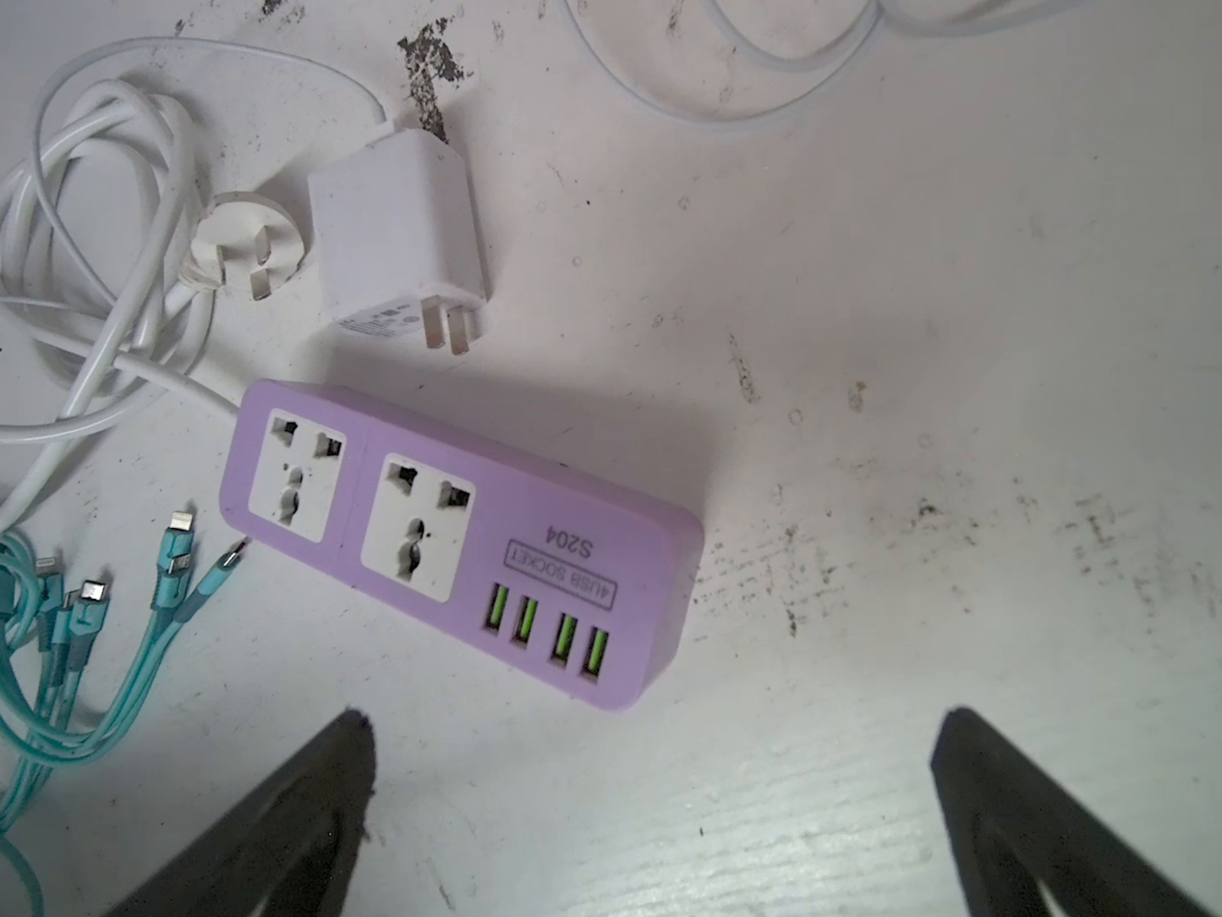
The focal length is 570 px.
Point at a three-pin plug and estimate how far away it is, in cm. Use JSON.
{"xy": [244, 252], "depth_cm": 21.3}
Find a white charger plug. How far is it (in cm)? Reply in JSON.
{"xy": [397, 237], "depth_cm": 18.0}
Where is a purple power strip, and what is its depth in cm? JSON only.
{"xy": [464, 529], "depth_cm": 16.2}
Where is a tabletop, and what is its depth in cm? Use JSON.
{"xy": [1080, 309], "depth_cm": 14.7}
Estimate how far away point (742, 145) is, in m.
0.18
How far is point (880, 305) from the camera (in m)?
0.16
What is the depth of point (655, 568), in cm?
14.5
